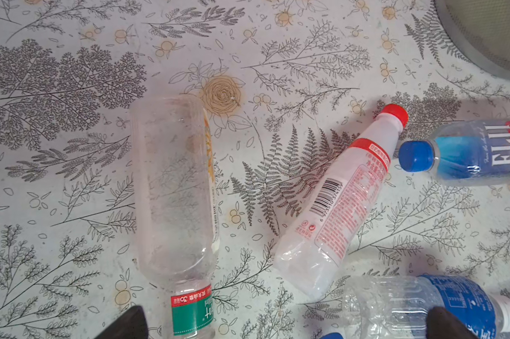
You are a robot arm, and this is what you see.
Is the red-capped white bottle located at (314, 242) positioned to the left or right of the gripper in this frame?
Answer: I'm going with right.
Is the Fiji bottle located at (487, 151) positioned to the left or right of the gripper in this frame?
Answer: I'm going with right.
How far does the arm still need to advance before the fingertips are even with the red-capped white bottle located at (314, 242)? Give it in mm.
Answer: 115 millimeters more.
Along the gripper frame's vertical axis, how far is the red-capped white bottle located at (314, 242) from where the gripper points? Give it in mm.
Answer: Shift 76 millimeters down.
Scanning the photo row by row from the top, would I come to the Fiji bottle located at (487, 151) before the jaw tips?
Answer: Yes.
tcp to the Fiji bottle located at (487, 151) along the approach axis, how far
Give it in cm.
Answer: About 18.2 centimeters along the axis.
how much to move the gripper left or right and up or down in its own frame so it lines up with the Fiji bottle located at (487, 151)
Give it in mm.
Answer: The gripper should go 186 millimeters right and 32 millimeters down.
